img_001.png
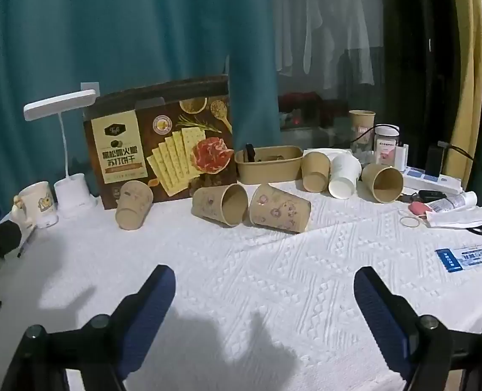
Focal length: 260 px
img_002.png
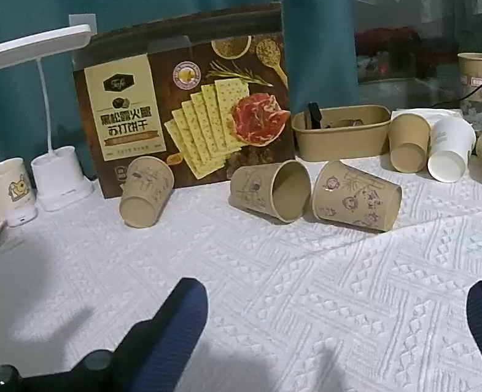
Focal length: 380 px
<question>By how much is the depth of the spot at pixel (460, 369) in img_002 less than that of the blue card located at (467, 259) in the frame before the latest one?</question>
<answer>0.050 metres</answer>
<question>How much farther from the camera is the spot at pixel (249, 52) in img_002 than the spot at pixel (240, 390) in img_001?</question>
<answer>0.324 metres</answer>
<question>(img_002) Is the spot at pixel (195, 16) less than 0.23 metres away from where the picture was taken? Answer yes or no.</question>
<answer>no</answer>
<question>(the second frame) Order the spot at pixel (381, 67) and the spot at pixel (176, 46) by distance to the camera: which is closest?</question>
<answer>the spot at pixel (176, 46)</answer>
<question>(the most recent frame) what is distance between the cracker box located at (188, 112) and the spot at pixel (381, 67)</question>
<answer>0.793 metres</answer>
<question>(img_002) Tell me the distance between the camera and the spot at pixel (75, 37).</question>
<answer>0.461 metres</answer>
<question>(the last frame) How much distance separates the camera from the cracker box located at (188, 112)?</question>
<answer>0.555 metres</answer>
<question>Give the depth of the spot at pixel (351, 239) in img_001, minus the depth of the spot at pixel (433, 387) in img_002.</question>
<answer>0.162 metres</answer>
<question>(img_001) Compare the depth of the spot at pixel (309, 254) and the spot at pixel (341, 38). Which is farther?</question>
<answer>the spot at pixel (341, 38)</answer>
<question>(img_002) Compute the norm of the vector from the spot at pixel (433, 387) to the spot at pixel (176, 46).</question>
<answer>0.511 metres</answer>
